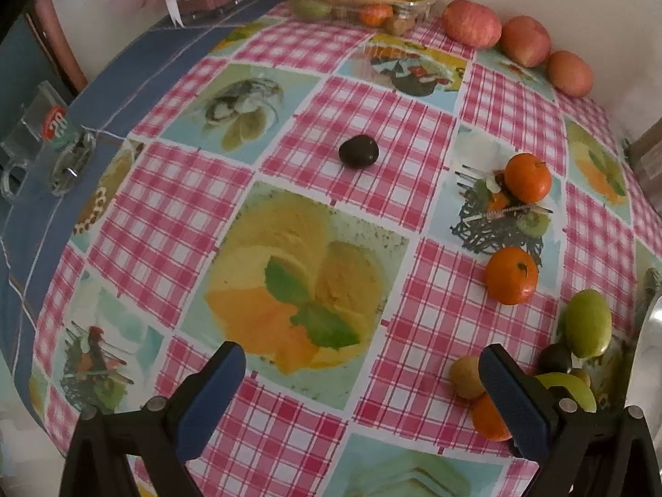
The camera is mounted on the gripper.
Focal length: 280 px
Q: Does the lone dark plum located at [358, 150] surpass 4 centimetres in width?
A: Nope.
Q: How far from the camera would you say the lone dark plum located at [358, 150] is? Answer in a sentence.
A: The distance from the camera to the lone dark plum located at [358, 150] is 0.179 metres.
